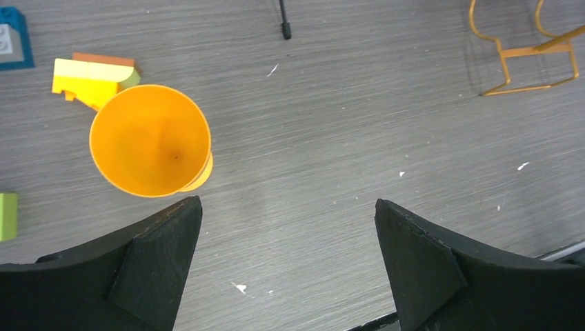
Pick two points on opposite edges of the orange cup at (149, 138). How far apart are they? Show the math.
Actual span ≈ 8.4 cm
Edge pixels: (145, 84), (155, 196)
Span in pixels = √((155 - 145)² + (196 - 84)²) = 112 px
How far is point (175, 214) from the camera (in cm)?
11.6
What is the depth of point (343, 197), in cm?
42.1
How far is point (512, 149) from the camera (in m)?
0.498
